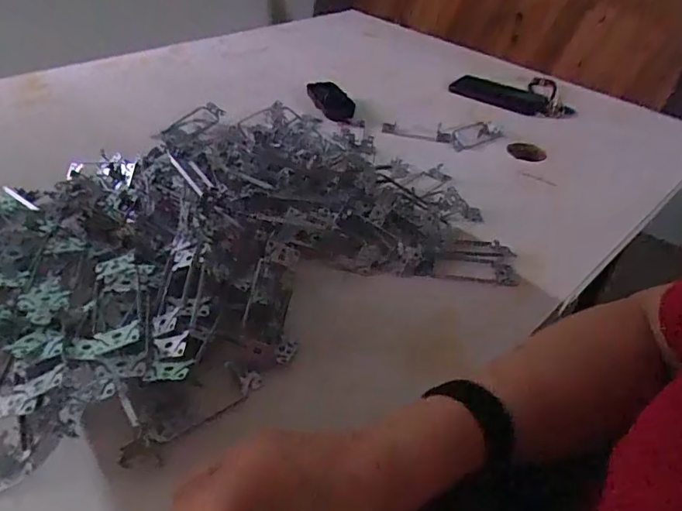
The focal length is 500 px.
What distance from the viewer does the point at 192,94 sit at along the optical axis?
1011 millimetres

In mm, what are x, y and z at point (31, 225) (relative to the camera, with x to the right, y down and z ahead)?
(-301, -29, 490)

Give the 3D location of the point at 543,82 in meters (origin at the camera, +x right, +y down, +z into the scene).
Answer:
(0.365, -0.312, 0.908)

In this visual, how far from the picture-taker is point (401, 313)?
0.489 metres

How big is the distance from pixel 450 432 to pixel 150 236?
0.343 m

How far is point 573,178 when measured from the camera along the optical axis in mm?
715

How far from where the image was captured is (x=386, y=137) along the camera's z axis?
28.67 inches

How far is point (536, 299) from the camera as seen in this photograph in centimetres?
51.1

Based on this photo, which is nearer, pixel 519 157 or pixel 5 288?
pixel 5 288

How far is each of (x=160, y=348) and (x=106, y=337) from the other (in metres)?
0.039

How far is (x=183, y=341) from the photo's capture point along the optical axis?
0.376 m

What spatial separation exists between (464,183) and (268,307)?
359 mm

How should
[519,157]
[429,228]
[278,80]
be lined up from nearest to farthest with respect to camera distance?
1. [429,228]
2. [519,157]
3. [278,80]

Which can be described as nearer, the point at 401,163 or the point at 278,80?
the point at 401,163

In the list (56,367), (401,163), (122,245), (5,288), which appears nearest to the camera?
(56,367)

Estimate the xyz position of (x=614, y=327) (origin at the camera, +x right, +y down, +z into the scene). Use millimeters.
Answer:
(196, 51, 362)

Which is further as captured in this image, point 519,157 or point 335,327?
point 519,157

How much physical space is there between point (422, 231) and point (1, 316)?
39.8 centimetres

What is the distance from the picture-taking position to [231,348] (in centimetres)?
41.5

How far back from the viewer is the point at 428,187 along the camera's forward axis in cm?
65.7

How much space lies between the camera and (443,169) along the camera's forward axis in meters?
0.671

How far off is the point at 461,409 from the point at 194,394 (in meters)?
0.203

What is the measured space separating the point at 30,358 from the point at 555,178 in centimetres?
66.1
